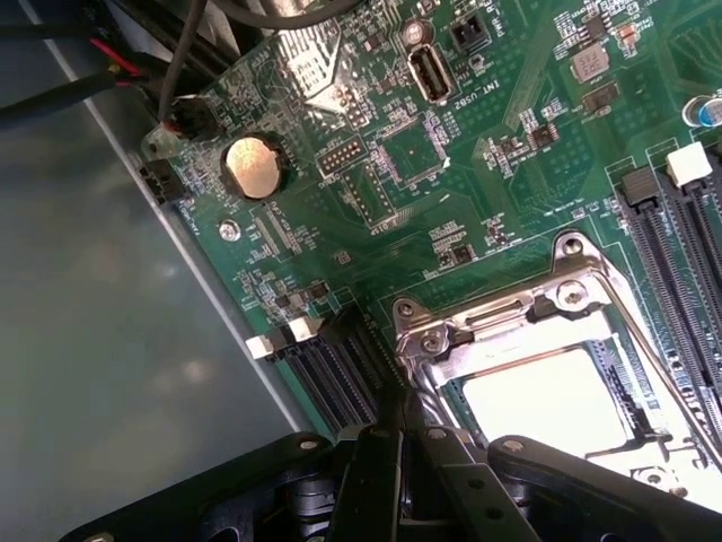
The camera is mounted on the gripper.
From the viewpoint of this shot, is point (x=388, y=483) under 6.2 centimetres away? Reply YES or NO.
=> NO.
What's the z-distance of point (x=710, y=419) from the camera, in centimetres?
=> 13.2
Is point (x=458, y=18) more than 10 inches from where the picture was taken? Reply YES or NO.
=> NO.
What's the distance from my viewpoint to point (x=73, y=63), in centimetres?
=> 15.1
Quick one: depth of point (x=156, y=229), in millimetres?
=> 158
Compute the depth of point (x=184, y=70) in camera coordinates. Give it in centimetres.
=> 14.6
